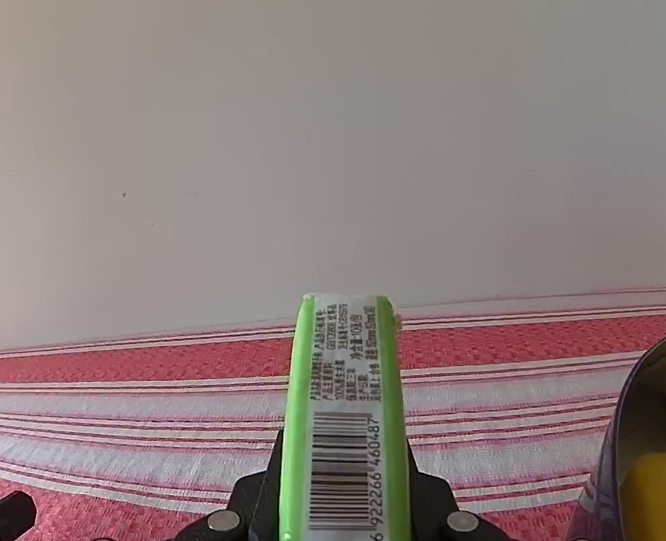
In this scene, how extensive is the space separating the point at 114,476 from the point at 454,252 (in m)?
0.312

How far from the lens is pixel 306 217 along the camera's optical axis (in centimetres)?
34.9

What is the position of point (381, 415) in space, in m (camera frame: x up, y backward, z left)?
(-0.030, -0.082, -0.010)

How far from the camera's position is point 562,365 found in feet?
0.806

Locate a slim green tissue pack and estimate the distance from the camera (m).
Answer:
(344,431), 0.079 m

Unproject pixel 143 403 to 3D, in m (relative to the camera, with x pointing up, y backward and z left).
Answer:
(-0.092, -0.266, 0.138)

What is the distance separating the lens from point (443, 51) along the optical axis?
0.286 m

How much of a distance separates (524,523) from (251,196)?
0.308 m

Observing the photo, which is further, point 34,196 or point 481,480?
point 34,196

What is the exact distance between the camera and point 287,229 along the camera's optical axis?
354 millimetres

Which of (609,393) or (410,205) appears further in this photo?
(410,205)

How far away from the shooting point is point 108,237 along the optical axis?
0.370 m

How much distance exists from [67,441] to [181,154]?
0.248 metres

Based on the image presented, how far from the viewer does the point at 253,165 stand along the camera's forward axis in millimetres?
335

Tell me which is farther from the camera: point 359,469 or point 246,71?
point 246,71

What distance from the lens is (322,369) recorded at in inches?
3.55

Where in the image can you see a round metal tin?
[611,445]

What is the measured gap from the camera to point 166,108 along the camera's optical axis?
32.0 centimetres

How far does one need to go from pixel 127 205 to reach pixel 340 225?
20.1cm
